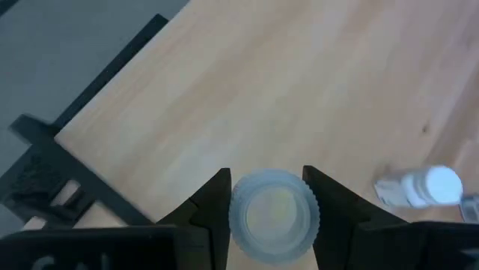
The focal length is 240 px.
> The labelled white bottle at [426, 187]: how wide?
1: 8.5 cm
2: 4.2 cm
2
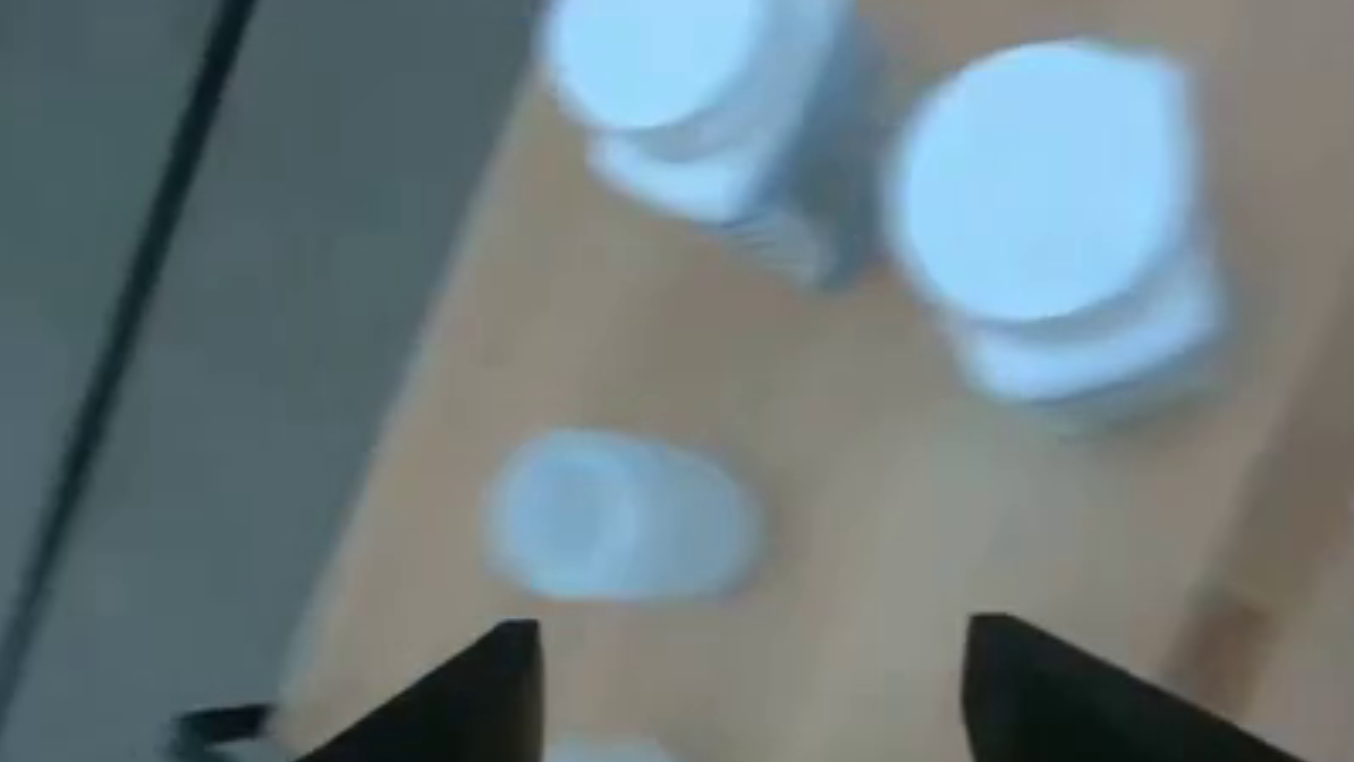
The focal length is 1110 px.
> The white cap at [1042, 171]: how wide?
1: 10.4 cm
2: 6.4 cm
3: 3.9 cm
3
